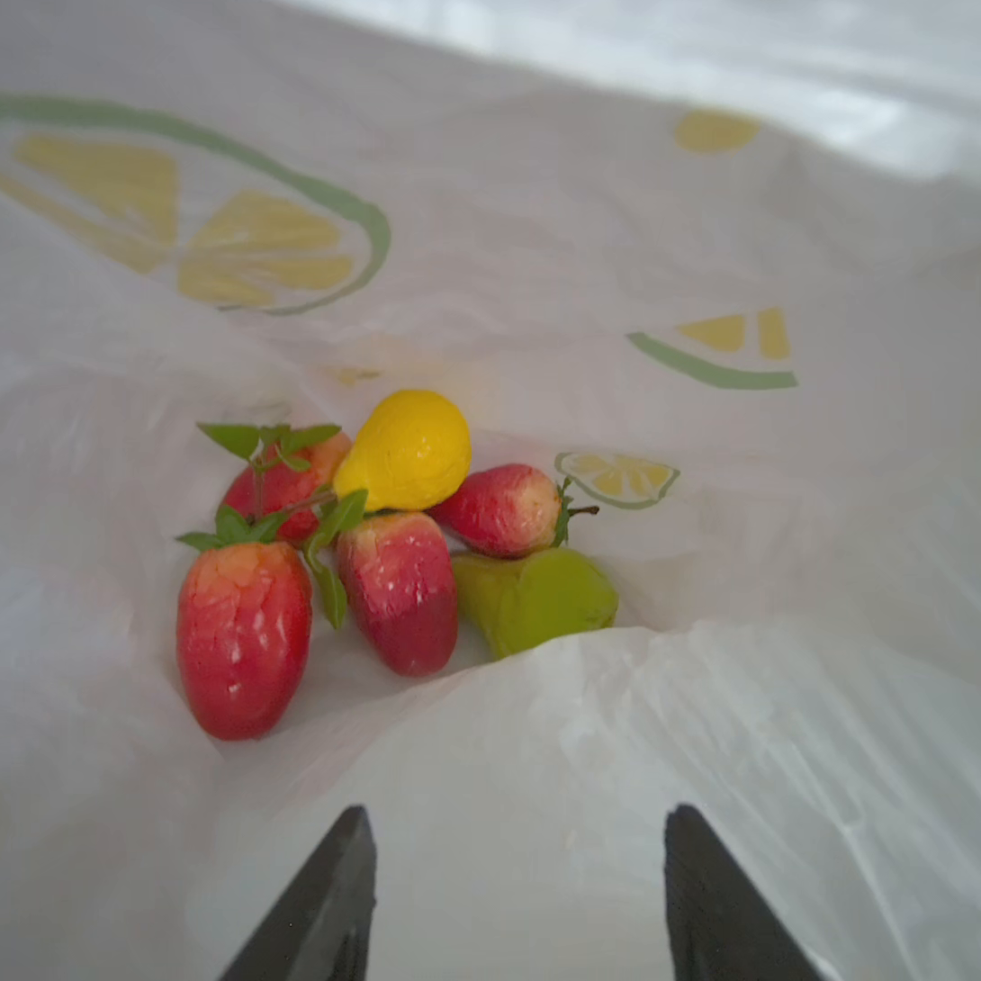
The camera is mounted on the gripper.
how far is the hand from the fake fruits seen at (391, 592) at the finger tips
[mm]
Estimated at 189mm.
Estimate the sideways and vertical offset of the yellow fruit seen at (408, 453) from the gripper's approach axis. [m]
It's 0.037m left and 0.027m down in the gripper's frame.
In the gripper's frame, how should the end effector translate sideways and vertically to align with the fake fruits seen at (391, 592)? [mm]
The in-plane displacement from the gripper axis to the fake fruits seen at (391, 592) amounts to 45mm left and 79mm down.
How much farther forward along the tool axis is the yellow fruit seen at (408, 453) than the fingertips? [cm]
The yellow fruit seen at (408, 453): 19.6cm.
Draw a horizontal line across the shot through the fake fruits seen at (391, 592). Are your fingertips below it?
Yes.
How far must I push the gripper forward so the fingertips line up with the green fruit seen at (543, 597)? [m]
0.169m ahead.
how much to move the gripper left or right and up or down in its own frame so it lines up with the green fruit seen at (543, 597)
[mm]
The in-plane displacement from the gripper axis to the green fruit seen at (543, 597) amounts to 25mm right and 84mm down.
